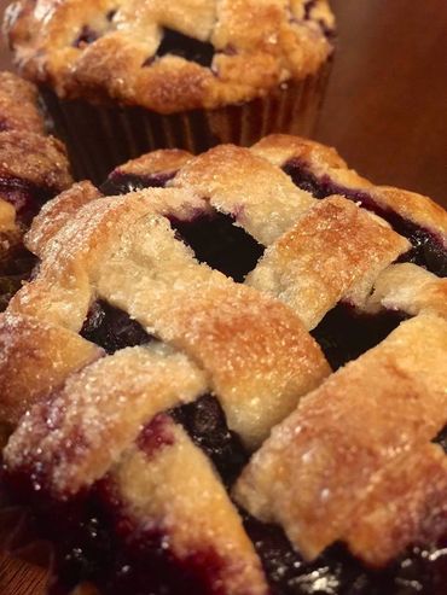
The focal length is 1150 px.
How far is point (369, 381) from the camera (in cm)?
16.8
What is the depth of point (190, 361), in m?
0.172
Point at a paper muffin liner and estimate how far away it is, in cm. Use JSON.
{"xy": [178, 130], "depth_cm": 26.5}
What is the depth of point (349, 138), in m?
0.301
